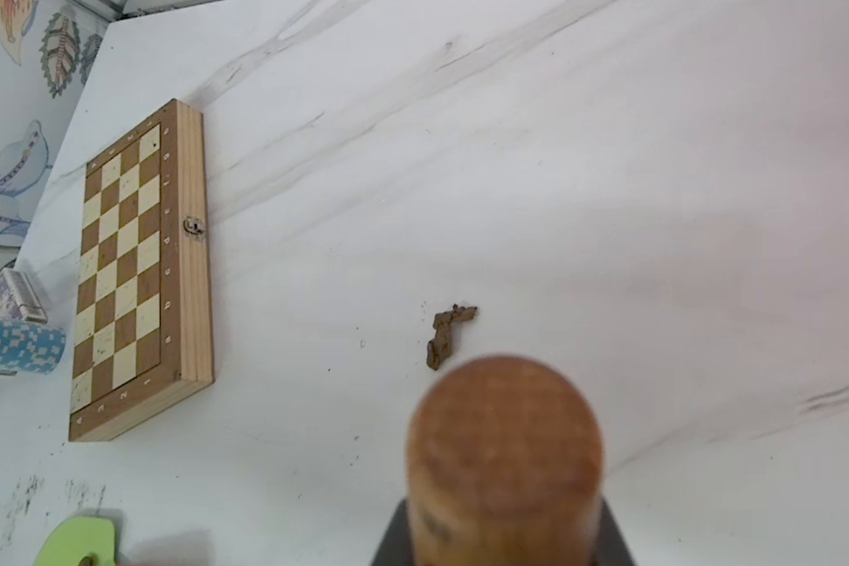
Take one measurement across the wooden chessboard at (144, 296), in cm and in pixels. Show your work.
True size ≈ 24.5 cm
Edge pixels: (140, 422), (152, 114)
Apparent size = √((152 - 140)² + (422 - 114)²) = 308 px
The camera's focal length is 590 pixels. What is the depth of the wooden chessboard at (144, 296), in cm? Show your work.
Depth = focal length · true size / apparent size = 590 · 24.5 / 308 = 46.9 cm
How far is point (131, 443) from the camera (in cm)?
45.2
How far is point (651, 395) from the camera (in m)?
0.29
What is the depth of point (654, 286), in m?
0.30
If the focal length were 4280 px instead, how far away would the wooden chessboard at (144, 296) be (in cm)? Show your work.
Depth = focal length · true size / apparent size = 4280 · 24.5 / 308 = 340.5 cm
